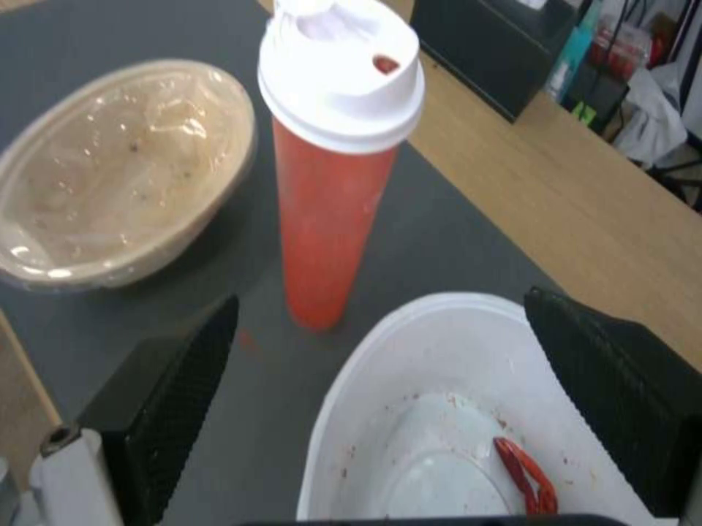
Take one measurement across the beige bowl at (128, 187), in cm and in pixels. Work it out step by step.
Actual span ≈ 17.0 cm
Endpoints: (128, 67), (128, 284)
Span in the image = 284 - 67 = 217 px
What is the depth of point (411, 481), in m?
0.276
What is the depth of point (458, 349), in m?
0.275
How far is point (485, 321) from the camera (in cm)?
25.6
